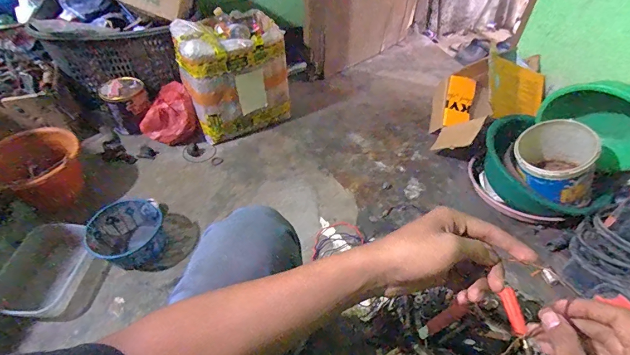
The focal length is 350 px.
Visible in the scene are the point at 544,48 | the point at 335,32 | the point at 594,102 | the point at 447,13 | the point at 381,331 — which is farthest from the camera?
the point at 447,13

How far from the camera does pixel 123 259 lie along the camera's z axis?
899 millimetres

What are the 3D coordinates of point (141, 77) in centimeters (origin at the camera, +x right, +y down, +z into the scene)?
(-63.2, -36.2, 131.4)

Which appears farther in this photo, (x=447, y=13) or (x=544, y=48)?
(x=447, y=13)

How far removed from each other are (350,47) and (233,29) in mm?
666

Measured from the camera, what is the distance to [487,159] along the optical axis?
42.74 inches

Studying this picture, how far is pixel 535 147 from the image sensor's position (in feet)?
3.331

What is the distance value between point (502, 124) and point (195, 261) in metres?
0.995

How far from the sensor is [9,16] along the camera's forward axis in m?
1.241

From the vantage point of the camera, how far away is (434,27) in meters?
1.994

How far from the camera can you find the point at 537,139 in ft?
3.294

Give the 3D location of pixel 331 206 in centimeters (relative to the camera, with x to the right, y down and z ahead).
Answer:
(5.3, 9.2, 110.4)

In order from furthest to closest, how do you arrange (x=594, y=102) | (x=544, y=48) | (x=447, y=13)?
(x=447, y=13) > (x=544, y=48) > (x=594, y=102)

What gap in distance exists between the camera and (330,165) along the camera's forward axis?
47.37 inches

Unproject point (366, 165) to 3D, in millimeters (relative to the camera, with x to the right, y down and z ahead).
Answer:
(177, -38, 1201)

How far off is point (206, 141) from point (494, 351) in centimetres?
104.2

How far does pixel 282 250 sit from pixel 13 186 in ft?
3.369

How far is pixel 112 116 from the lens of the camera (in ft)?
4.090

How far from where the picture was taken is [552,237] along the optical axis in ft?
3.179

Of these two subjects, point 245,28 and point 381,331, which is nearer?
point 381,331

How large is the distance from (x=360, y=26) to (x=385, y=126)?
589 mm

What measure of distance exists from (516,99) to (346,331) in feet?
2.930

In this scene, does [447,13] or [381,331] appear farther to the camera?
[447,13]
